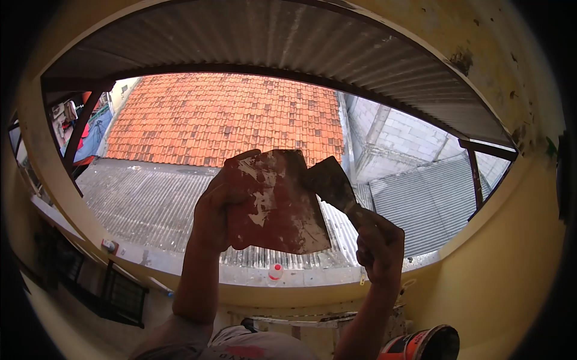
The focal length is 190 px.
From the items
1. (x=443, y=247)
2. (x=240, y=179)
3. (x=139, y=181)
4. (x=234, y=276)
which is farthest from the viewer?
(x=139, y=181)

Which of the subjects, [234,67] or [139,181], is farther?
[139,181]

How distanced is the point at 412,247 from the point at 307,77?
4.270m

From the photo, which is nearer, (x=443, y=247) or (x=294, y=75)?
(x=294, y=75)

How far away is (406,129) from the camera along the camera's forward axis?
382.1 cm

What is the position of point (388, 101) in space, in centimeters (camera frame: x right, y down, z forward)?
(74.6, -56.7, 113.8)

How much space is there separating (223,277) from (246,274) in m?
0.162

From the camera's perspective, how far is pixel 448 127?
4.225ft

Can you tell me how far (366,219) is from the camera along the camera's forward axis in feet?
0.901

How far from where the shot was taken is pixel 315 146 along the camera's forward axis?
455.6 centimetres

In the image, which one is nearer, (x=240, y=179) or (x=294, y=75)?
(x=240, y=179)

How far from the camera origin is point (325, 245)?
0.236 meters

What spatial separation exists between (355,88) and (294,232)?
46.68 inches

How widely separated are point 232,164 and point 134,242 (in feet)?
9.569

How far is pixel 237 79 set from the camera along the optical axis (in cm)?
490.4

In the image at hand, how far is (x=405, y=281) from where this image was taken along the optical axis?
1511 mm

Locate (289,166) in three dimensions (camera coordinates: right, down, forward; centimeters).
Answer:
(0.4, -2.0, 29.8)

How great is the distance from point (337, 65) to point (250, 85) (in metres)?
4.794

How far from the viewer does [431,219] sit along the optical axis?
339.7 cm

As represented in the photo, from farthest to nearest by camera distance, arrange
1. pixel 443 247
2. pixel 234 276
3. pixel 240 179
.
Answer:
1. pixel 443 247
2. pixel 234 276
3. pixel 240 179

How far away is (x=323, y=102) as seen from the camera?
5.017 meters

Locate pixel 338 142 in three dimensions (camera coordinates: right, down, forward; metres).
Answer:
(1.344, -0.958, 4.754)

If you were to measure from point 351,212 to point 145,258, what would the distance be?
4.730ft
